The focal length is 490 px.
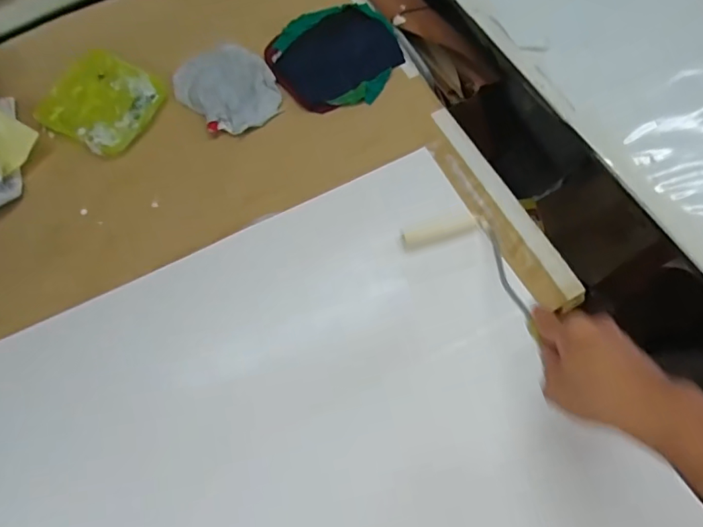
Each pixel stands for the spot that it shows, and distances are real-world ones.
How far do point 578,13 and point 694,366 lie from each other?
82.7 cm

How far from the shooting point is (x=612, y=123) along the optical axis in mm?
754

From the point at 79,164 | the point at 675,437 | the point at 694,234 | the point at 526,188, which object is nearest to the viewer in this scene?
the point at 675,437

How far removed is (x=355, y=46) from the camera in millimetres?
706

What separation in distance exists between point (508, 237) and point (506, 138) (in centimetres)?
44.2

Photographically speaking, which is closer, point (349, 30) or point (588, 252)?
point (349, 30)

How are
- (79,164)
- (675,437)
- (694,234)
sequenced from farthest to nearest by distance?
(79,164) > (694,234) > (675,437)

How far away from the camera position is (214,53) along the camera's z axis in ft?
2.32

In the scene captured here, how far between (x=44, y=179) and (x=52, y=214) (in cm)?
5.4

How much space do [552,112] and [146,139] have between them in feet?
1.78

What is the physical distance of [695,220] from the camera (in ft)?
1.85

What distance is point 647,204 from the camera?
0.57 m

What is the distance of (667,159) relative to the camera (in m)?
0.60

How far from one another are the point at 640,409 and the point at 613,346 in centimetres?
4.7

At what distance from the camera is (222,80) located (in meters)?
0.68

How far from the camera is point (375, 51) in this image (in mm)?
704

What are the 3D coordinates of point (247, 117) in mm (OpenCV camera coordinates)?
(-142, -199, 663)

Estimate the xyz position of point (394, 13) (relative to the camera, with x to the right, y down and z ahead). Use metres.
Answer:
(0.069, -0.406, 0.790)

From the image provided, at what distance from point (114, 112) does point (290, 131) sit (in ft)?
0.80

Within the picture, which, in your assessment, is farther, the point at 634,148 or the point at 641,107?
the point at 641,107

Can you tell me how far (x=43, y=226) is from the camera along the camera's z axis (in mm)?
609

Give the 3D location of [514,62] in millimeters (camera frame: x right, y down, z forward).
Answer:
(223, -274, 663)

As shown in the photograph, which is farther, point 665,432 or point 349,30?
point 349,30
